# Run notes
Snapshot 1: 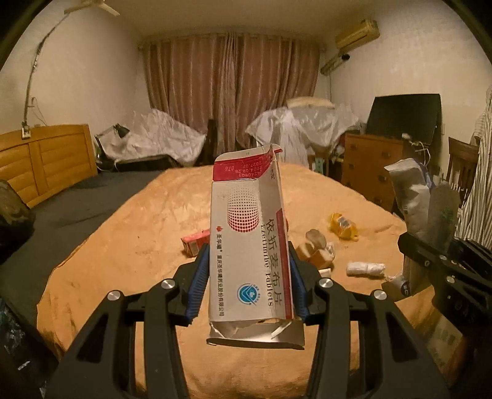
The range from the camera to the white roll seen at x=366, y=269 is 0.306 m.
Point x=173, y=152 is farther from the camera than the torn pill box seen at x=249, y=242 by 1.727 m.
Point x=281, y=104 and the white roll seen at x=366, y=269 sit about 2.624 m from each other.
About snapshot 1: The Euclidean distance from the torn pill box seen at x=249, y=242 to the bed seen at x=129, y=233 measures 0.541 m.
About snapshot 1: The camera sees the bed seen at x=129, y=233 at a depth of 0.495 m.
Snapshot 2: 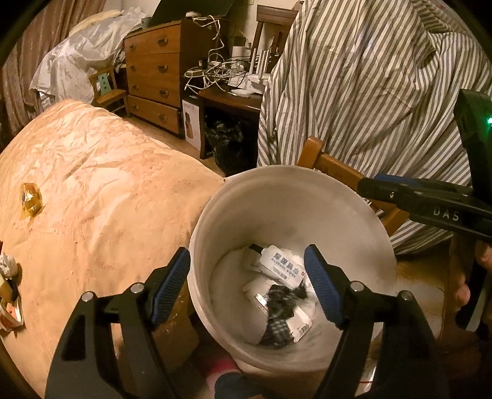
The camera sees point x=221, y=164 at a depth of 0.865 m.
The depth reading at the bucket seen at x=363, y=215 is 0.238 m.
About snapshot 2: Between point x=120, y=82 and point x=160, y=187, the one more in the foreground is point x=160, y=187.
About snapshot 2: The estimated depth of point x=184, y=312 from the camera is 0.211 m.
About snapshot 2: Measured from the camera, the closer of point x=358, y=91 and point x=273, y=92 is point x=358, y=91.
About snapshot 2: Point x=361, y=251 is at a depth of 0.241 m.
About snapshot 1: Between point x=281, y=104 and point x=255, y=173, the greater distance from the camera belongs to point x=281, y=104.
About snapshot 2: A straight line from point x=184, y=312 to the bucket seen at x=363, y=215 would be 0.285 m long.
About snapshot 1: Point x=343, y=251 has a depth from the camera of 0.406 m.
